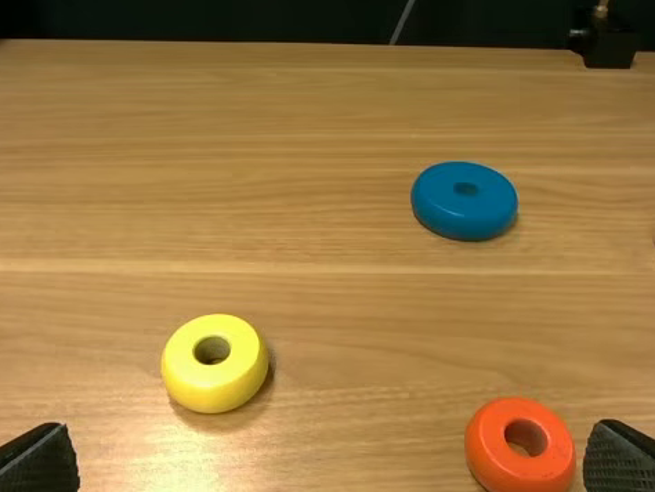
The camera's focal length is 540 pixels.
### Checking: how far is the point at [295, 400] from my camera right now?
9.6 inches

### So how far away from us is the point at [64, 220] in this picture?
13.4 inches

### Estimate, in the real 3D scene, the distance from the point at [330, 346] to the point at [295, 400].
1.4 inches

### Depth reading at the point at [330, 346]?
10.6 inches

